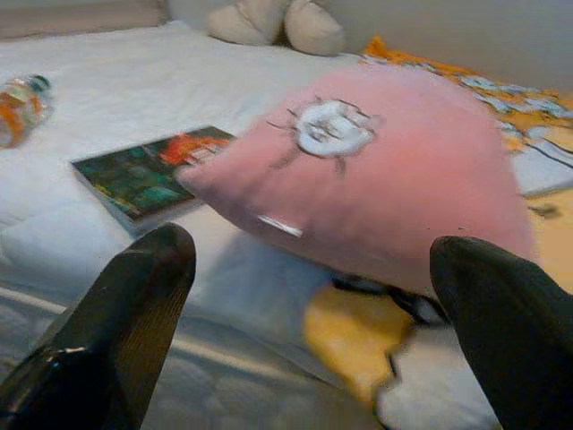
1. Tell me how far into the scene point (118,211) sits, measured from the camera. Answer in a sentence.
Looking through the camera, point (118,211) is about 354mm away.
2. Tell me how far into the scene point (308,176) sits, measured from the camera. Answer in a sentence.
Looking through the camera, point (308,176) is about 256mm away.
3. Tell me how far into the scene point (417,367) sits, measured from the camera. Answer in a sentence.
Looking through the camera, point (417,367) is about 270mm away.
